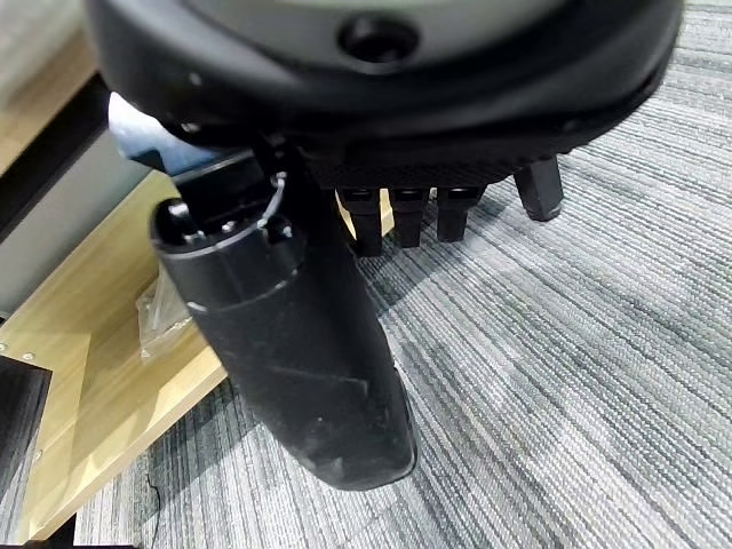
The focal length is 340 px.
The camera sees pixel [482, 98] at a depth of 5.0 centimetres.
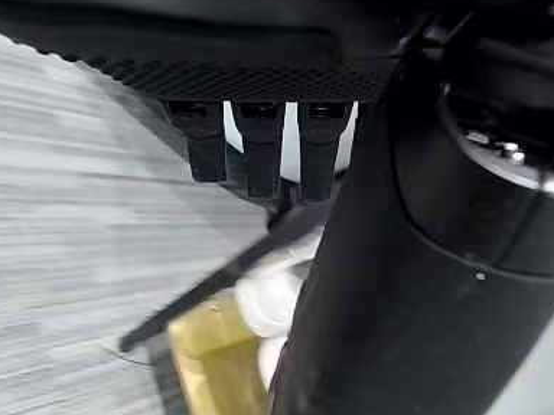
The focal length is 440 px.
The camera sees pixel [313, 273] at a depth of 8.2 centimetres.
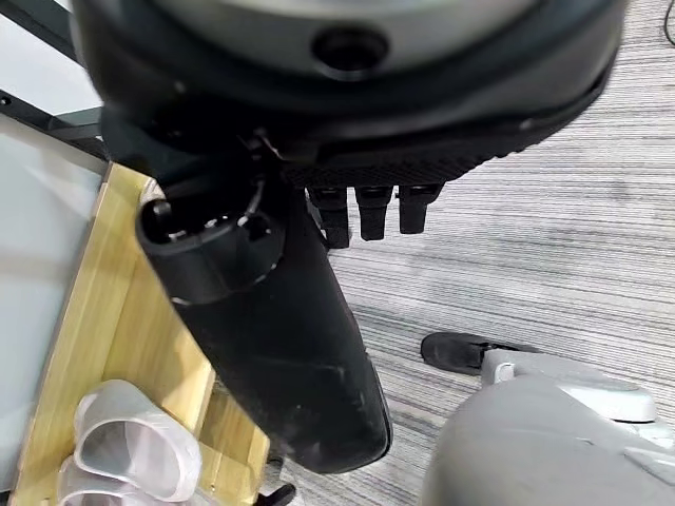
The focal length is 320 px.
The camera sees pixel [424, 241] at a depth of 63.6 centimetres.
